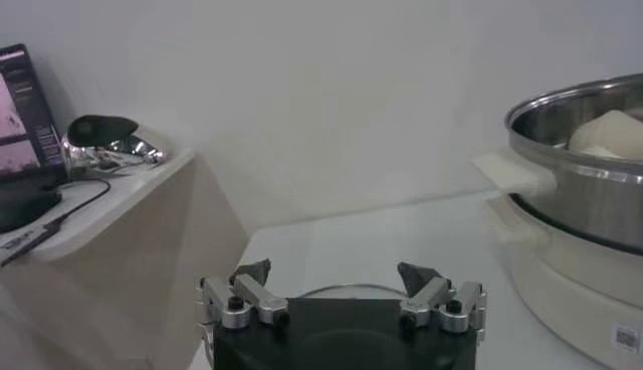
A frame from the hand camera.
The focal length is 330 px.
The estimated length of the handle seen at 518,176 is 7.7 centimeters.
